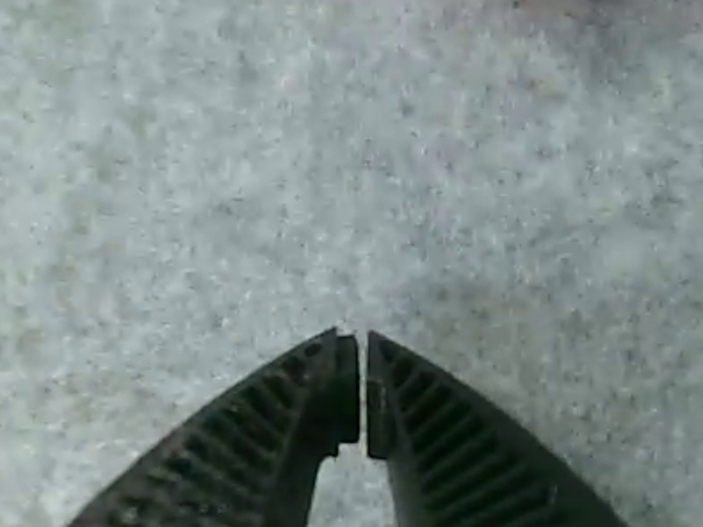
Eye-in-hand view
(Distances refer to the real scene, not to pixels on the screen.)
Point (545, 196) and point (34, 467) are four inches apart.
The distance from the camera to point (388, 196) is six inches.
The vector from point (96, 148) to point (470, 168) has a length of three inches.
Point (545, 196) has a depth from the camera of five inches.
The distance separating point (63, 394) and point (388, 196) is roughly three inches.
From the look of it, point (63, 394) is six inches from the camera.
